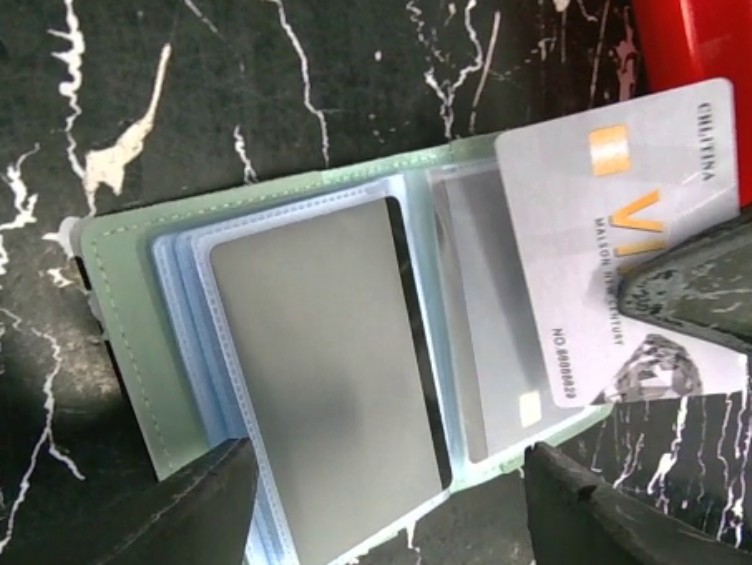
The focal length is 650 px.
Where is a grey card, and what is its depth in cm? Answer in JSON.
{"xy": [309, 288], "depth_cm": 15.5}
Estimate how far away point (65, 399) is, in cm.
13.9
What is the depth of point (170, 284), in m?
0.141
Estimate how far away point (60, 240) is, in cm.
13.3
